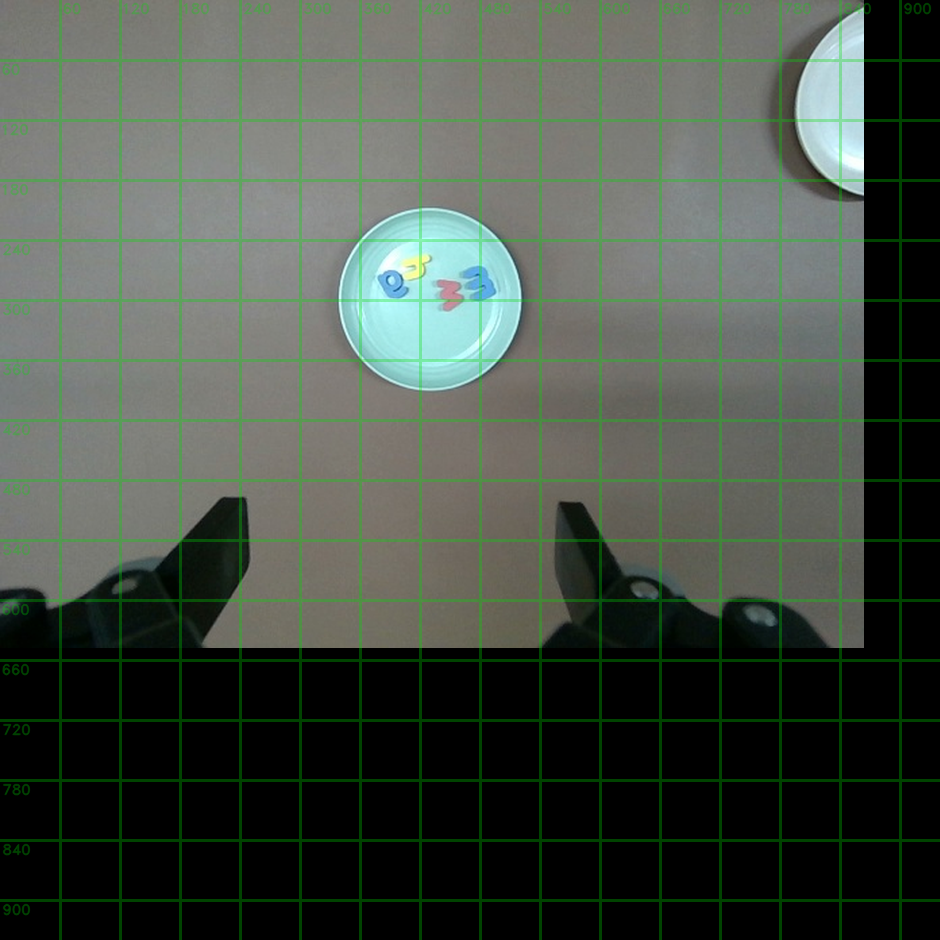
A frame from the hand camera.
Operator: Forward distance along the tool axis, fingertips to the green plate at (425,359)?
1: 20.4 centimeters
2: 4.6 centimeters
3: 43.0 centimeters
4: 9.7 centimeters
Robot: 3
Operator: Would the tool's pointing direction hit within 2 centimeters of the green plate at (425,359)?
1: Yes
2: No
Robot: 1
